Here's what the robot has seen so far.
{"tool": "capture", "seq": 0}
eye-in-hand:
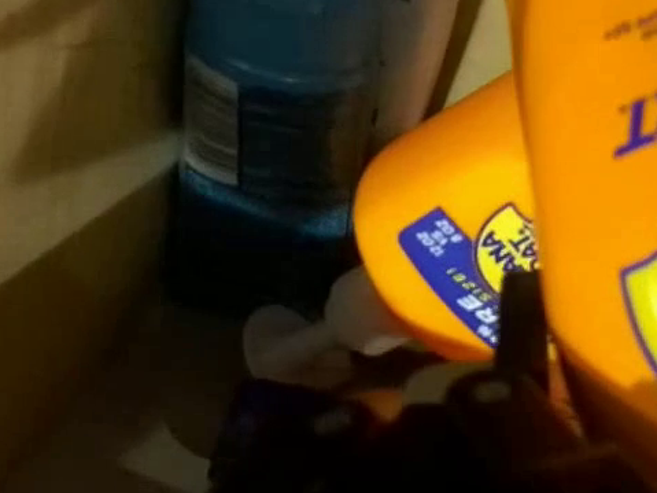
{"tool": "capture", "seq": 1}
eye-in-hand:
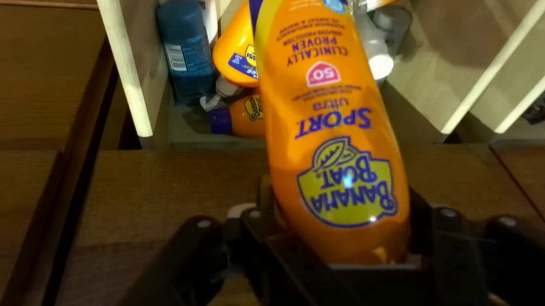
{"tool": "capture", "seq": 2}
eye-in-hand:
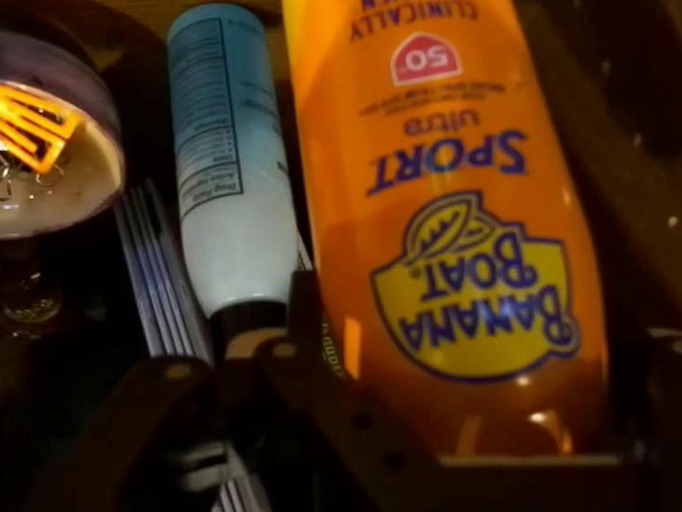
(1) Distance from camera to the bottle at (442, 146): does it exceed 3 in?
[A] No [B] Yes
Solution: [B]
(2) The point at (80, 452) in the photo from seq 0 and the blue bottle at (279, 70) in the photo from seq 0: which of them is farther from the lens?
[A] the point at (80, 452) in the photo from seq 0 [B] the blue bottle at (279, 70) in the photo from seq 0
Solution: [A]
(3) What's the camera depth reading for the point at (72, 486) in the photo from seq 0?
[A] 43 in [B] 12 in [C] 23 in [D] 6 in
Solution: [B]
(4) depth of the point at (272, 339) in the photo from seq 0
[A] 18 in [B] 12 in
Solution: [B]
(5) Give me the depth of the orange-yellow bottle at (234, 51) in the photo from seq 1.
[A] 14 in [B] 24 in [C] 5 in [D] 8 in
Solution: [A]
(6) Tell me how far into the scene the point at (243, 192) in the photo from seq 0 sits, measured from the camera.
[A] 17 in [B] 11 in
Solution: [B]
